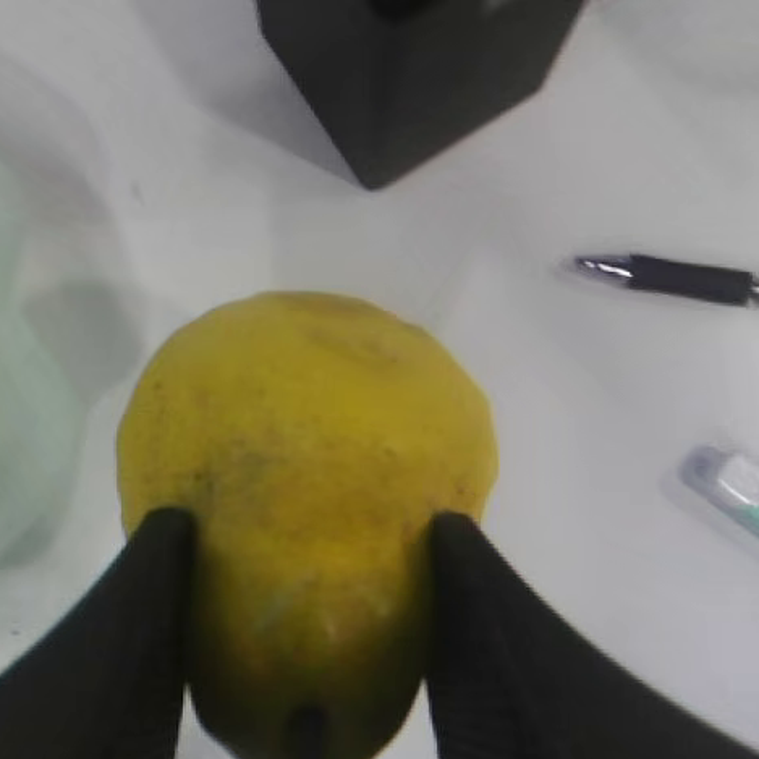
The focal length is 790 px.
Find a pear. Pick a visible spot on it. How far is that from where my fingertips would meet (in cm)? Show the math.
Where the fingertips would meet: at (308, 572), depth ~ 12.0 cm
Pear: at (308, 494), depth ~ 10.5 cm
Ahead = object depth - fingertip depth = 10.5 - 12.0 = -1.5 cm
Right of the fingertips ~ 0.0 cm
Down from the fingertips ~ -1.4 cm
Distance = sqrt(ahead**2 + right**2 + down**2) = sqrt((-1.5)**2 + 0.0**2 + (-1.4)**2) = 2.1 cm
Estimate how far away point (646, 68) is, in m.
0.272
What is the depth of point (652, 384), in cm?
26.0
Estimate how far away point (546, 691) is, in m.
0.074
